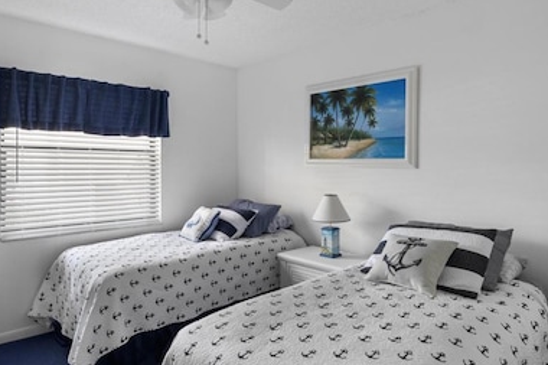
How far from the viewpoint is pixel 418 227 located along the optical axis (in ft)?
8.60

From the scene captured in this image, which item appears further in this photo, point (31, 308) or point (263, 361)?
point (31, 308)

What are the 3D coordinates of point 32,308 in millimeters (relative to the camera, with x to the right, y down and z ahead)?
(-1902, 981, 2865)

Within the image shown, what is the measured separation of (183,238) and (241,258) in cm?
61

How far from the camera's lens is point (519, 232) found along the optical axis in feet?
8.16

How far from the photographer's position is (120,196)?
11.3ft

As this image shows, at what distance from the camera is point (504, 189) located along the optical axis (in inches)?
100.0

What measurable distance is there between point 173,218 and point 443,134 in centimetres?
253

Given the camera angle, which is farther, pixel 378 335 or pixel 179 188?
pixel 179 188

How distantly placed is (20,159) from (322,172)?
2.51 m

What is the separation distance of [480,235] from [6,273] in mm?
3303

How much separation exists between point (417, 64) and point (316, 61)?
3.10 ft

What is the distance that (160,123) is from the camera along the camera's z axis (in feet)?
11.7

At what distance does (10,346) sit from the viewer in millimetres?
2730

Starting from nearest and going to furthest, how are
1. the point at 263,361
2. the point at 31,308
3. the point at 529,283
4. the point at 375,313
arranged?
the point at 263,361 < the point at 375,313 < the point at 529,283 < the point at 31,308

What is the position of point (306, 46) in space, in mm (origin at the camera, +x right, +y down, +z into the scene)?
(285, -1268, 3565)

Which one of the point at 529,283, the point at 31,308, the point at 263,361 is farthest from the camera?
the point at 31,308

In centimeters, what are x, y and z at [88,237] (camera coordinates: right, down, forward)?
(-161, 47, 319)

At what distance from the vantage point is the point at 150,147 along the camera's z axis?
12.0 feet

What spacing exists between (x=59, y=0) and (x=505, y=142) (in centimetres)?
307

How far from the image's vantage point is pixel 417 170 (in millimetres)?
2918

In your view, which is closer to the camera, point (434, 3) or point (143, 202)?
point (434, 3)

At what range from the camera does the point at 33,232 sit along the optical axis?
2.90m
